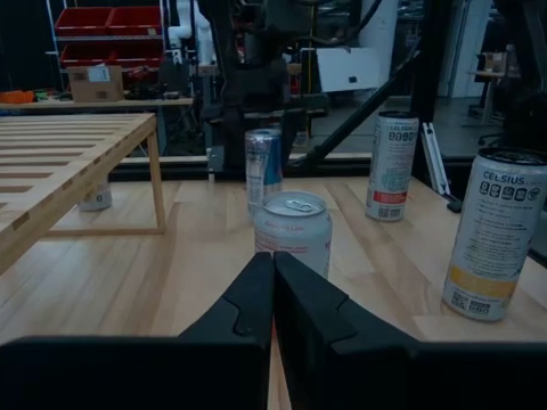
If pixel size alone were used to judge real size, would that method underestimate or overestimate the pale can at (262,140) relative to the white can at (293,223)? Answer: underestimate
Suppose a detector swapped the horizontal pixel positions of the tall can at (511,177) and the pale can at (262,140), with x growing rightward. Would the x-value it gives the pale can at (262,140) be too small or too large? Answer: too large
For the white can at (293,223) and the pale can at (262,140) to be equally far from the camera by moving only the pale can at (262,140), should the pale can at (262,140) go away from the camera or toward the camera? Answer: toward the camera
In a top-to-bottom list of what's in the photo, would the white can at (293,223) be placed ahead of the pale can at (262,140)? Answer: no
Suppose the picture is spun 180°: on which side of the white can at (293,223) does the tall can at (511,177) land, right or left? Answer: left
